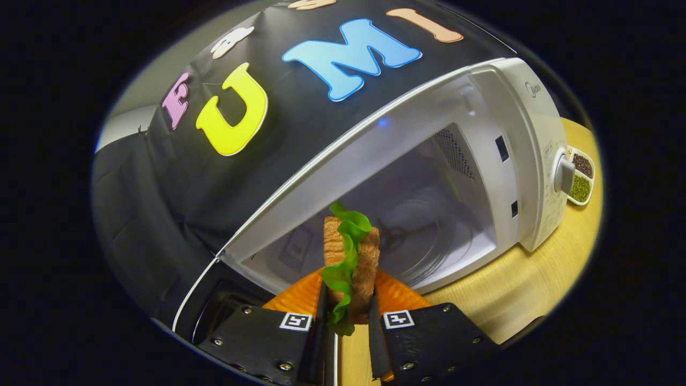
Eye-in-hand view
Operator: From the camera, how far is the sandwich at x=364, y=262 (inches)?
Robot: 4.2 in
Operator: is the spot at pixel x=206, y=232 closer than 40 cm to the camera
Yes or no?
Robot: No
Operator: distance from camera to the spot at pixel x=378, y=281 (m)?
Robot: 0.111 m
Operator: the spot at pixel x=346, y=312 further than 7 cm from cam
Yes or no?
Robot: Yes
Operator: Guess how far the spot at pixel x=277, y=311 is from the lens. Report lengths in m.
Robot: 0.064 m
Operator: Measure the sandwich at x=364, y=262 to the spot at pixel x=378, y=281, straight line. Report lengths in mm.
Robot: 24 mm
